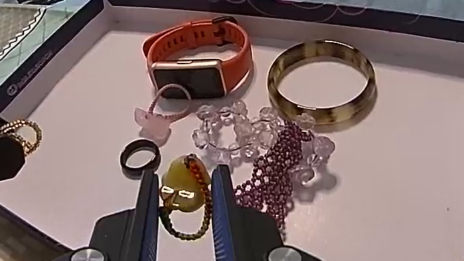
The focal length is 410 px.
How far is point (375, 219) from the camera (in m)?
0.16
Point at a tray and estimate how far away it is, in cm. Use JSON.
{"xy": [422, 193], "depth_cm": 16.0}
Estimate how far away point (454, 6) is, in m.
0.35
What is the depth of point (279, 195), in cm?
17.6
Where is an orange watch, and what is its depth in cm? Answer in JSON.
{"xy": [207, 78], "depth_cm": 23.3}
